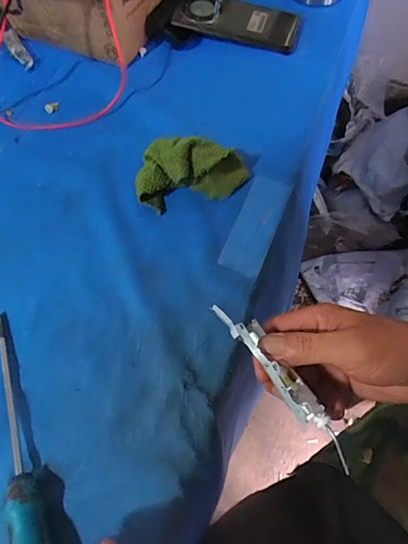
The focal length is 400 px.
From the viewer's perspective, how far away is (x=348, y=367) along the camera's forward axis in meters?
0.28

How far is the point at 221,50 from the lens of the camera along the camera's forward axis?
0.52 metres

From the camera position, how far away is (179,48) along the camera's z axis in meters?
0.53

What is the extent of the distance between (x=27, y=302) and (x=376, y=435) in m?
0.35

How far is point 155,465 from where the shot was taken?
30.8 centimetres

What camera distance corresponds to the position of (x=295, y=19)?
52.2 centimetres

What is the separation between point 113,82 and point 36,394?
384 millimetres

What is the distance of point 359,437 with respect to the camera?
0.38 m

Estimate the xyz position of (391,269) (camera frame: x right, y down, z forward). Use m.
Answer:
(0.479, -0.006, 1.022)

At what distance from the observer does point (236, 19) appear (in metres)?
0.52

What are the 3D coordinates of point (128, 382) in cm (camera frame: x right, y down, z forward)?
(-6.3, 9.3, 33.7)

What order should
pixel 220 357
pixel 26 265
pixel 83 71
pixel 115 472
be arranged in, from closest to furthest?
pixel 115 472
pixel 220 357
pixel 26 265
pixel 83 71

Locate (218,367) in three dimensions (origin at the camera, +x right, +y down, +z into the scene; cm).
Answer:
(1.3, 8.1, 34.0)

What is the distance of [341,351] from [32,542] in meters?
0.25

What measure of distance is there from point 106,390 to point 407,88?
96.7cm

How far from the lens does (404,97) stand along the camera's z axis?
0.95 metres

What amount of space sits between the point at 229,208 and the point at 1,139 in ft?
0.97

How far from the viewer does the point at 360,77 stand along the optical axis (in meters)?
0.87

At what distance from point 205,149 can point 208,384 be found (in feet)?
0.72

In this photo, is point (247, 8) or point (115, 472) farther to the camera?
point (247, 8)

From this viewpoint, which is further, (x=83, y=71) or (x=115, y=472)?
(x=83, y=71)

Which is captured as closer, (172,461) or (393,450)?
(172,461)

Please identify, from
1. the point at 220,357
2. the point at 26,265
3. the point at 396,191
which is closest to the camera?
the point at 220,357
